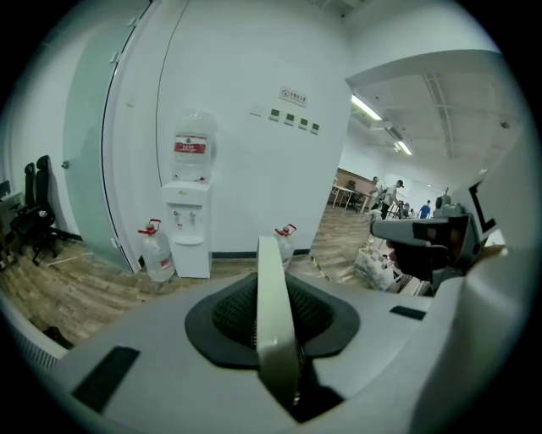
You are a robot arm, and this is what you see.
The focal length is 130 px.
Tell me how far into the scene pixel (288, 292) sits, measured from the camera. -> 0.085 meters.
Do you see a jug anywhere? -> Yes.
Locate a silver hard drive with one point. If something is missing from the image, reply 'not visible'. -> not visible
